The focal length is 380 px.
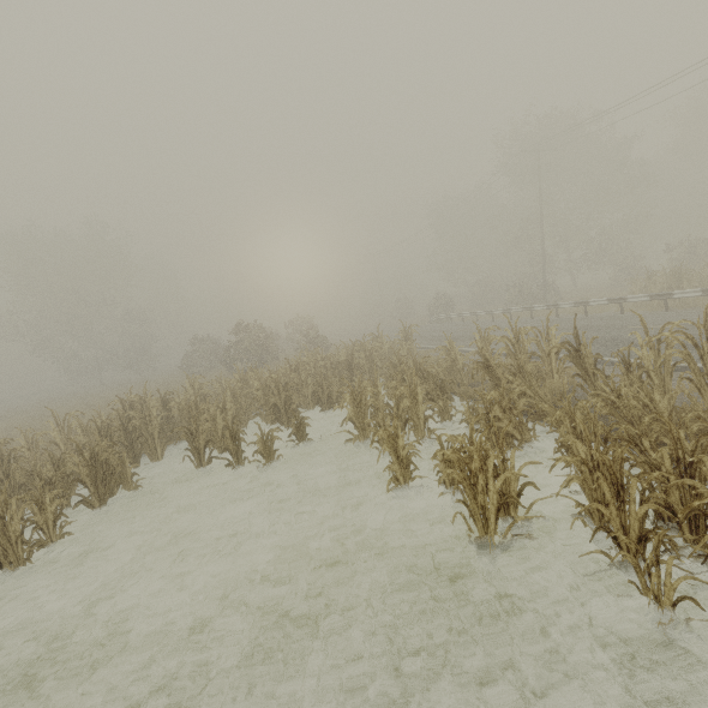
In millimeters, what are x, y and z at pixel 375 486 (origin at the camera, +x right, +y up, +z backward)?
(443, -2707, -7808)

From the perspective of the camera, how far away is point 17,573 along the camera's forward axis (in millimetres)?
6462

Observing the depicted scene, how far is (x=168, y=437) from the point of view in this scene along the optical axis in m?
12.6

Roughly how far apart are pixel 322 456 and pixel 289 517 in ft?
9.00

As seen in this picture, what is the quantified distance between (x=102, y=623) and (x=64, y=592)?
1.37 meters

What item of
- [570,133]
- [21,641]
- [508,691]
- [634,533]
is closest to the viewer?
[508,691]

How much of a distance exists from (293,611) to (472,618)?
87.3 inches

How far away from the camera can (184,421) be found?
11.8m

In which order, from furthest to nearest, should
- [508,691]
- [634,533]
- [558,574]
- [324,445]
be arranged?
1. [324,445]
2. [558,574]
3. [634,533]
4. [508,691]

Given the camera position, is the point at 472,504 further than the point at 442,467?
No

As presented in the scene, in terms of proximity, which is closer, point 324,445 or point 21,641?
point 21,641

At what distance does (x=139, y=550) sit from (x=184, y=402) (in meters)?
5.02

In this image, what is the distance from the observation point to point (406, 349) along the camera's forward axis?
1497 cm

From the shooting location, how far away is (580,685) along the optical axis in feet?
10.7

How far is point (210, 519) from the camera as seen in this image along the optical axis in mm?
7814

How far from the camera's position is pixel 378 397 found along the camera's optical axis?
32.8ft

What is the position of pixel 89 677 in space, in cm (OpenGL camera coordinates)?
(-310, -380, -460)

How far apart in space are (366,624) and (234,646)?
5.20 feet

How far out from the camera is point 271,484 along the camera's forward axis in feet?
29.2

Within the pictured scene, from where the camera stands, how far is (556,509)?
18.9 ft

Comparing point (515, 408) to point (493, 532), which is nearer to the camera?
point (493, 532)
